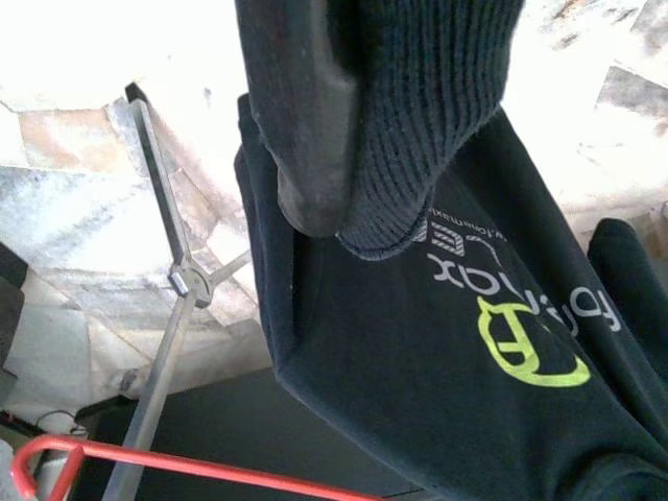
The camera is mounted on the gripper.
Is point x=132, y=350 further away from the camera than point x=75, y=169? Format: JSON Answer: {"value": true}
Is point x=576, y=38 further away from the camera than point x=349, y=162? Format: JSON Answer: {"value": true}
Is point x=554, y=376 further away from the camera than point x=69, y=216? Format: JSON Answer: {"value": false}
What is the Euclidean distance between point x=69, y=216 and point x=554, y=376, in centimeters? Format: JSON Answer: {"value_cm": 94.5}
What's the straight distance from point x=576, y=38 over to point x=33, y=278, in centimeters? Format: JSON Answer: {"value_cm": 122.6}
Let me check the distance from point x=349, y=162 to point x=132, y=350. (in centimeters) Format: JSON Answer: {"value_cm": 129.3}
